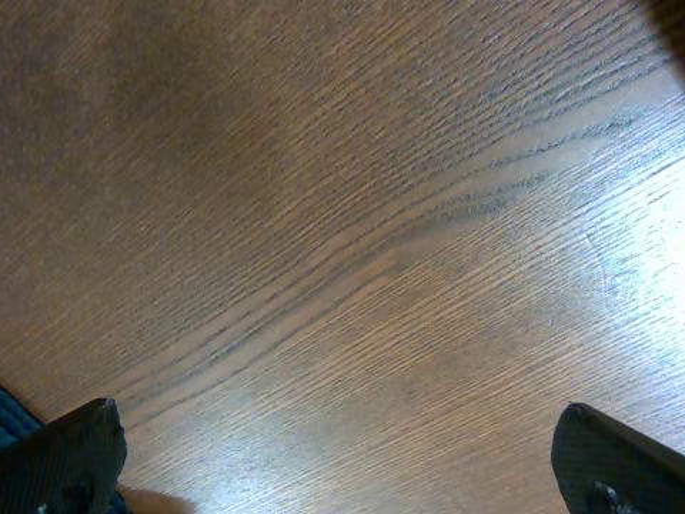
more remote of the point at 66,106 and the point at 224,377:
The point at 224,377
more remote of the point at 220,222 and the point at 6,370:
The point at 6,370
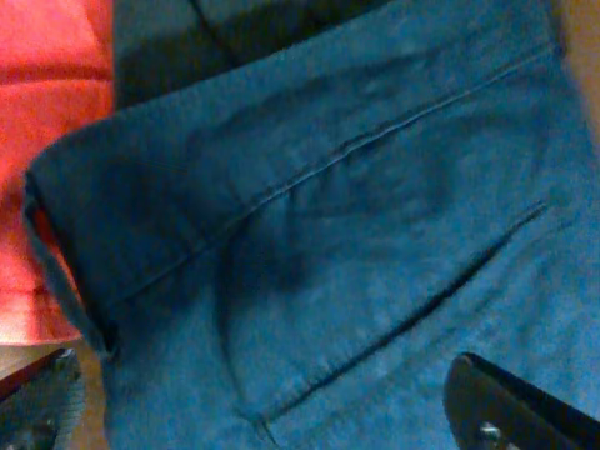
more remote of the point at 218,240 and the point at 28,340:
The point at 218,240
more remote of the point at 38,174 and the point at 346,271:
The point at 346,271
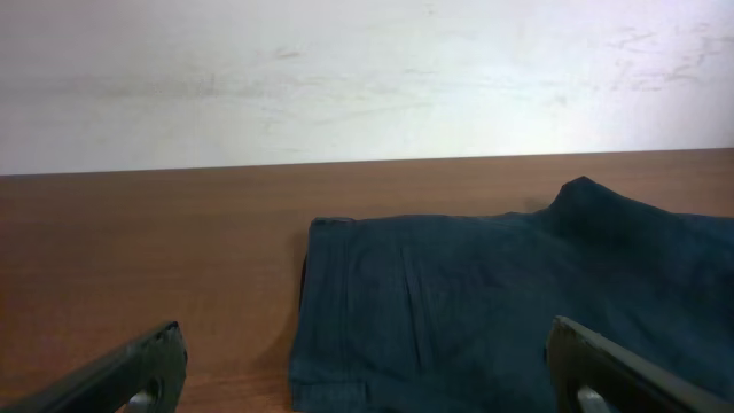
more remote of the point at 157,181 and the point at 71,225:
The point at 157,181
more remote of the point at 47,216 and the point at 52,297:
The point at 47,216
